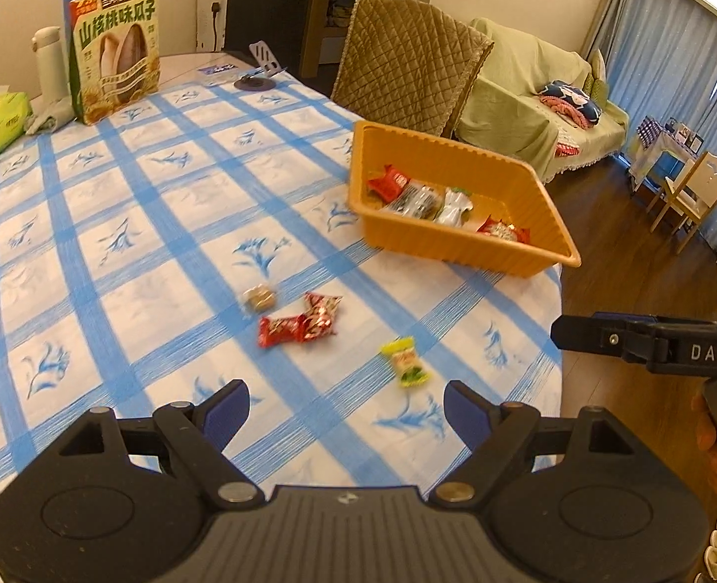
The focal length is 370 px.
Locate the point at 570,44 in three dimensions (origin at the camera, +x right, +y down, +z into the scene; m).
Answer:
(2.199, -2.529, 2.710)

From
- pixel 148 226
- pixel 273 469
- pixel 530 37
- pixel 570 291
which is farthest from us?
pixel 530 37

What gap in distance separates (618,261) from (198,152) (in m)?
2.454

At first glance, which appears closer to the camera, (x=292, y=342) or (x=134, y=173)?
(x=292, y=342)

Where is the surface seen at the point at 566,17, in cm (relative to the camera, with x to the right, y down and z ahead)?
(198.7, -258.7, 236.2)

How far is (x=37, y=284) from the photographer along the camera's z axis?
0.933 feet

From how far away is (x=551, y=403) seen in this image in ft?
1.066

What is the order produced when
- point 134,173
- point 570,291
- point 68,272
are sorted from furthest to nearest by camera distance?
1. point 570,291
2. point 134,173
3. point 68,272

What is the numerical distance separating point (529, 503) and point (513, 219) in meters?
0.512

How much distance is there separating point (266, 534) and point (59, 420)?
0.291 meters

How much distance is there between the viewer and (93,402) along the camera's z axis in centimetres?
23.6

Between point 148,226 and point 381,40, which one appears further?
point 381,40

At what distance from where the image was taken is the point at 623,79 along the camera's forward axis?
2.901 meters

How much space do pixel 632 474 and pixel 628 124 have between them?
15.575ft

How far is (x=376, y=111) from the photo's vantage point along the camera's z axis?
1030 mm

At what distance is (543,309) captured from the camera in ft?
1.334

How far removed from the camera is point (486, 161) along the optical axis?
49.7 cm

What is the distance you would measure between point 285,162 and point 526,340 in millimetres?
382

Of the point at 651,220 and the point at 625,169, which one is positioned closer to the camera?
the point at 651,220

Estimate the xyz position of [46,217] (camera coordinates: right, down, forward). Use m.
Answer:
(-0.397, -0.096, 0.342)

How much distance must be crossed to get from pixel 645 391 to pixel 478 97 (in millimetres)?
1783

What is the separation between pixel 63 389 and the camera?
0.763 ft

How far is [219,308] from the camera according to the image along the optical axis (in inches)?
12.59
